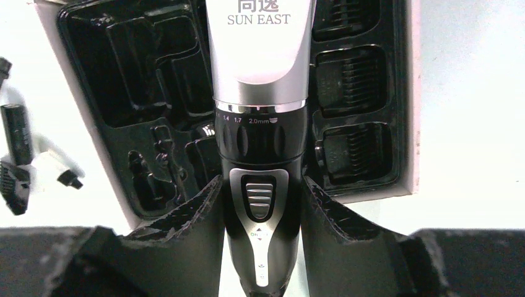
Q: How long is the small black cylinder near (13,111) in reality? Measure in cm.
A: Maybe 6.7 centimetres.
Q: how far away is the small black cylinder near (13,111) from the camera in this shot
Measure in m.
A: Roughly 0.272 metres.
